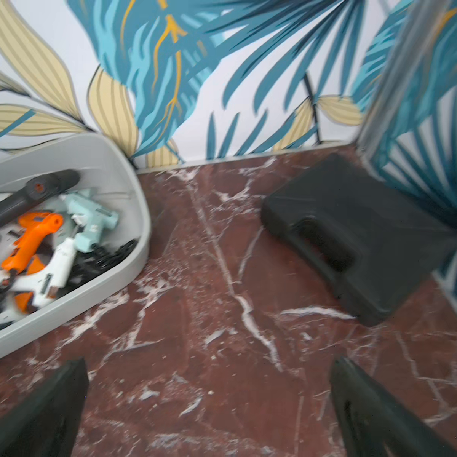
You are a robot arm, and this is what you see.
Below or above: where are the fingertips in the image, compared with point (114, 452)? above
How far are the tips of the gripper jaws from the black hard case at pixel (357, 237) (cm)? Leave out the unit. 36.4
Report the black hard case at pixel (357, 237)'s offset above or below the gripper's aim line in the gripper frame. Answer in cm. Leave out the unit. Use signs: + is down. 9.7
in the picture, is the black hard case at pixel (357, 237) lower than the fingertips no
